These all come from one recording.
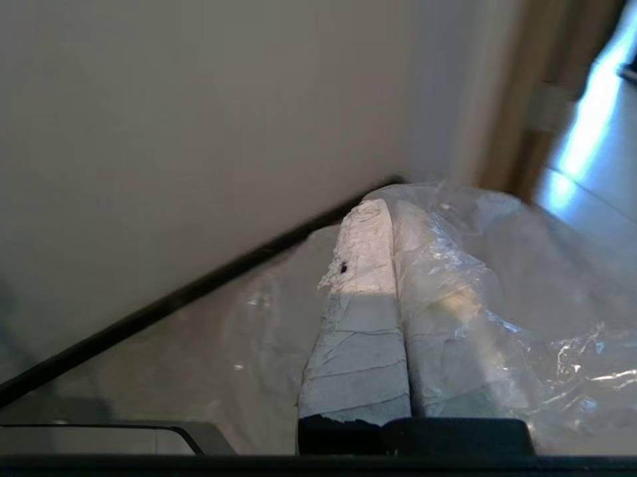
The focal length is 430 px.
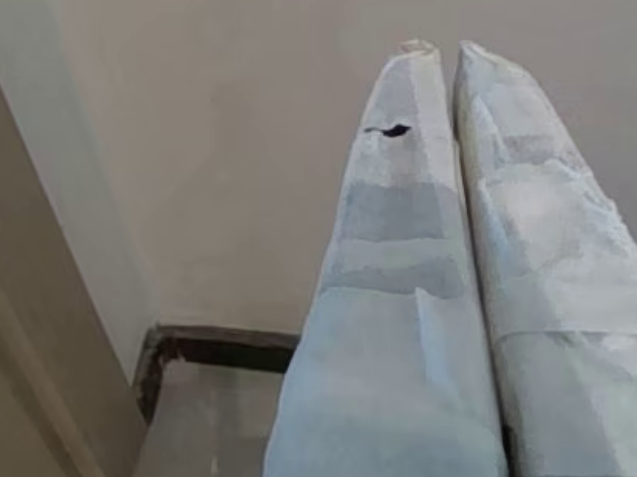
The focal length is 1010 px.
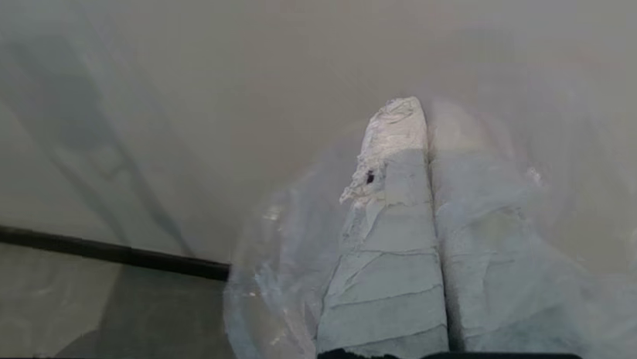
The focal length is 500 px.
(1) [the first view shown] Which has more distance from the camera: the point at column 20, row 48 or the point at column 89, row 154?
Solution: Looks like the point at column 89, row 154.
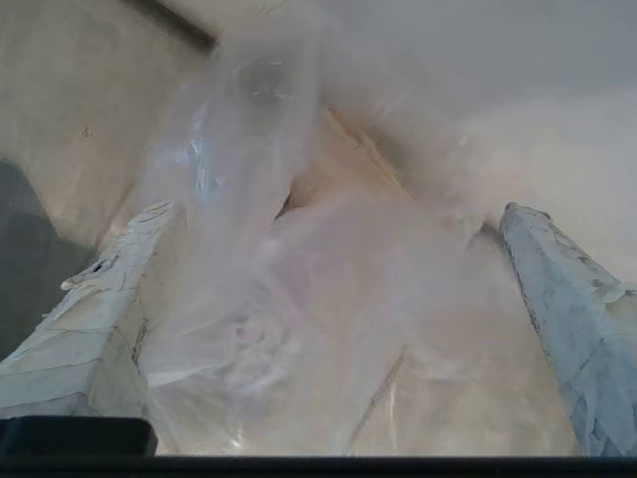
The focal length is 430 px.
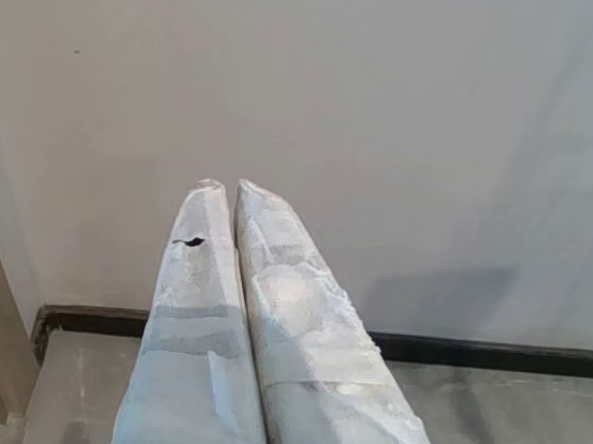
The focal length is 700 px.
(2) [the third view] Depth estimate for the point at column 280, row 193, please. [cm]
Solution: Roughly 62.3 centimetres from the viewpoint.
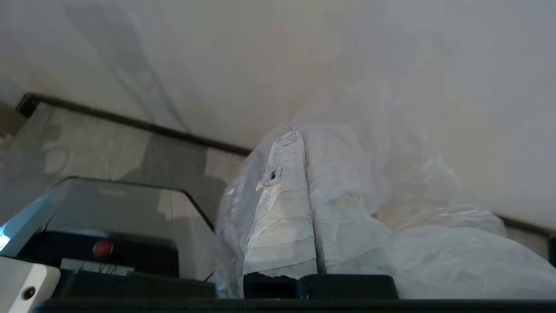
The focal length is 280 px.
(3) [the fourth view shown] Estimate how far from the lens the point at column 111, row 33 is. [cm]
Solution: Its depth is about 45.3 centimetres.
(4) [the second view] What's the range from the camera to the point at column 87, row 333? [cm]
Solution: 72.7 centimetres.
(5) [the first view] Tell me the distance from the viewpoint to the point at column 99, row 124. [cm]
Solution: Looks like 43.2 centimetres.
